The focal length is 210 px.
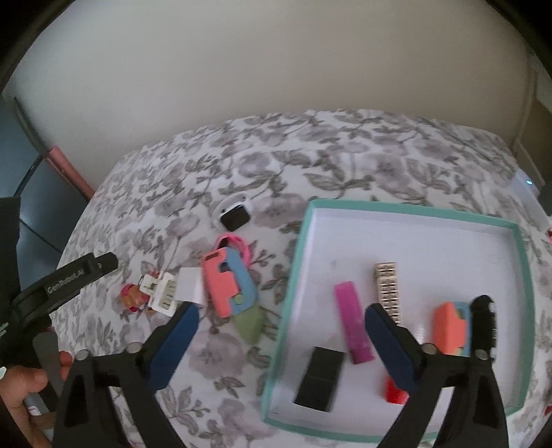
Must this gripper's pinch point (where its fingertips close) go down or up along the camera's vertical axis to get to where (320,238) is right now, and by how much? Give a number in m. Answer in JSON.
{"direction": "up", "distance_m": 0.041}

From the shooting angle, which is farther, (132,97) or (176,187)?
(132,97)

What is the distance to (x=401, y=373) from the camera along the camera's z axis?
6.5 centimetres

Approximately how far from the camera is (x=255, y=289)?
20.6 centimetres

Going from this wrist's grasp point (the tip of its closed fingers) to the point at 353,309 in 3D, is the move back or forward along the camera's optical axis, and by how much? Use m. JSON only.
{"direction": "forward", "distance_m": 0.049}

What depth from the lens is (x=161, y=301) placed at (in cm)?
21.9

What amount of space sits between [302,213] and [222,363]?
0.197 meters

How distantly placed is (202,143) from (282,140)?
211 mm

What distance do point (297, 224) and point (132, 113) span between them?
0.730 metres

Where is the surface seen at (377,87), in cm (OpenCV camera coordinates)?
(20.7, -32.9, 32.5)

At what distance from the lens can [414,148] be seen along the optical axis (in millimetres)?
269

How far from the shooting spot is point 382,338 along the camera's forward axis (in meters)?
0.085

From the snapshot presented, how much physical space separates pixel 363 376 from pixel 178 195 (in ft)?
1.211

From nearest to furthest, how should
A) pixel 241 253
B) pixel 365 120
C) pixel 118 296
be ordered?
1. pixel 241 253
2. pixel 118 296
3. pixel 365 120

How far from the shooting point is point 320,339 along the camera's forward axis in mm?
181

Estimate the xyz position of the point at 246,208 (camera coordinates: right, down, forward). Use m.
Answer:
(-0.042, -0.043, 0.264)

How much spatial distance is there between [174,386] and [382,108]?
0.610 m

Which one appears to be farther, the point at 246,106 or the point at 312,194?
the point at 246,106

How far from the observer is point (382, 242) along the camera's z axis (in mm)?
210

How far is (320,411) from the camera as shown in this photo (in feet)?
0.476

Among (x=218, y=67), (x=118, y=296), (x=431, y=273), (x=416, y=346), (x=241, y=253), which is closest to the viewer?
(x=416, y=346)

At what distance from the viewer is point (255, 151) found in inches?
13.76

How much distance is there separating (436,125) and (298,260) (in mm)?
391

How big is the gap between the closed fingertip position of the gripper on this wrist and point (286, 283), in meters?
0.092

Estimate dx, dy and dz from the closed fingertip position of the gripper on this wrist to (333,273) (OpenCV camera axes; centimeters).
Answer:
(5.3, -0.5, 8.0)

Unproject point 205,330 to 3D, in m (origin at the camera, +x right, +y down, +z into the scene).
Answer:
(-0.084, 0.099, 0.215)

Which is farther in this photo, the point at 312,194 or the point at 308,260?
the point at 312,194
